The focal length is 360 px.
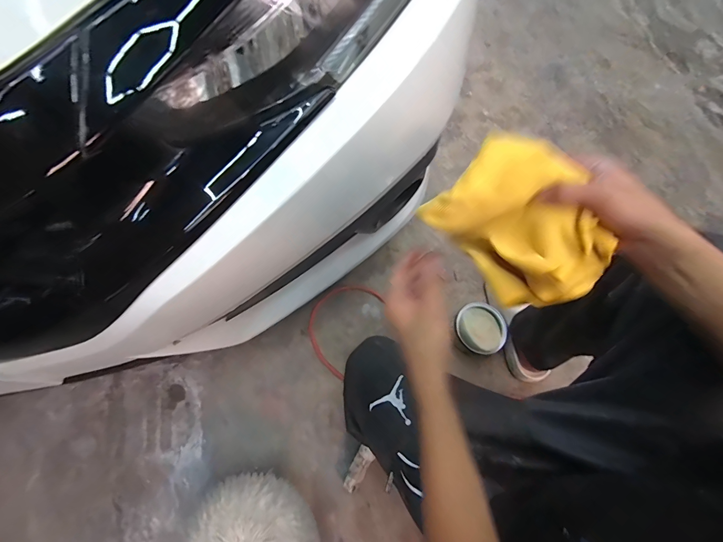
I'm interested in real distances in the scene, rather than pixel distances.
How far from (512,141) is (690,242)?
182mm

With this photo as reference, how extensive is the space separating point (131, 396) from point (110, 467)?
0.13m

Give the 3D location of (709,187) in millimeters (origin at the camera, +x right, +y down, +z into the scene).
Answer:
(1045, -250, 1069)

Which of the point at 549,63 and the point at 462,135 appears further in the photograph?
the point at 549,63

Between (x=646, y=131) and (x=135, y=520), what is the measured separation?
5.337ft

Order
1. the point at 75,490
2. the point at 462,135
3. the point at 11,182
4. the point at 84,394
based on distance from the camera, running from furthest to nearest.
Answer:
the point at 462,135, the point at 84,394, the point at 75,490, the point at 11,182

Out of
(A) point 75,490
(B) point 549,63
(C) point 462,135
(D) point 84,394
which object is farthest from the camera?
(B) point 549,63

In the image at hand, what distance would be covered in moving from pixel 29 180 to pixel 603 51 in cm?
154.6

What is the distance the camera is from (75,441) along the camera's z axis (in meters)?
0.71

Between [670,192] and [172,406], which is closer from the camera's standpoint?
[172,406]

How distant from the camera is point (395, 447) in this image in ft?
1.70

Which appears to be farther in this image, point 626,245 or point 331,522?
point 331,522

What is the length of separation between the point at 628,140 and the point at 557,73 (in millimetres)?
308

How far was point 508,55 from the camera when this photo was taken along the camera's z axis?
3.729 ft

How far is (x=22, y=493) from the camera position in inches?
25.91

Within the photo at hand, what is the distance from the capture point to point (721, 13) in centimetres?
130.2

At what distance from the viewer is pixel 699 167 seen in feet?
3.54

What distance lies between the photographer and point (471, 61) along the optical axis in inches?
44.47

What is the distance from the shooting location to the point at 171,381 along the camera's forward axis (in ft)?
2.51

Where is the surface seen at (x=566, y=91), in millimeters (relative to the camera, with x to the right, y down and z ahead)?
(638, -561, 1109)

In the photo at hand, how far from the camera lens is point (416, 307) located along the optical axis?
1.274ft

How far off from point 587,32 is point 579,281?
128.5 centimetres

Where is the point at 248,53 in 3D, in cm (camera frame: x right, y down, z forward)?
(-11.7, -22.5, 36.7)
